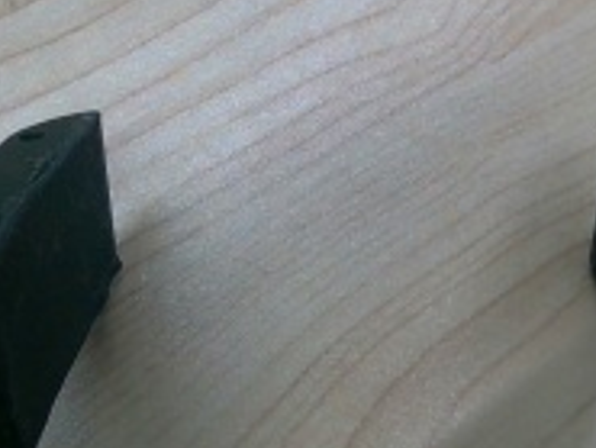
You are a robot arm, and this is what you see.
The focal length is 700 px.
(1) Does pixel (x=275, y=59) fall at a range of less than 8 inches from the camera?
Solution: yes
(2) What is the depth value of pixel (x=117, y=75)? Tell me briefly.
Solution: I'd say 4.5 inches.
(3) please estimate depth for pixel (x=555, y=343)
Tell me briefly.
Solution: 3.9 inches.
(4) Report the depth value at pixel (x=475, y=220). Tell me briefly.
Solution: Approximately 4.1 inches.
